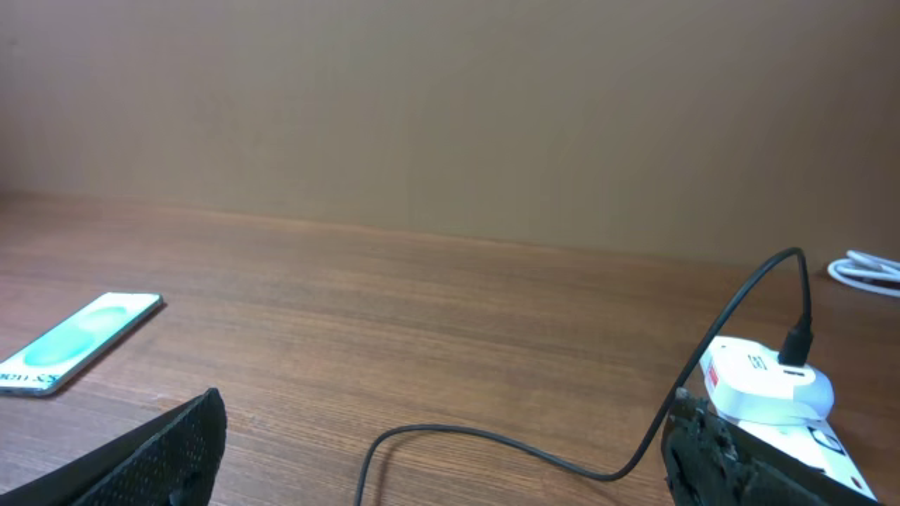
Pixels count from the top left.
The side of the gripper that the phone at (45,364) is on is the left.
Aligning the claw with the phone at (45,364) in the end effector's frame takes 13.2 inches to the left and 6.8 inches down.
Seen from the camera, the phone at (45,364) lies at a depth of 14.9 inches.
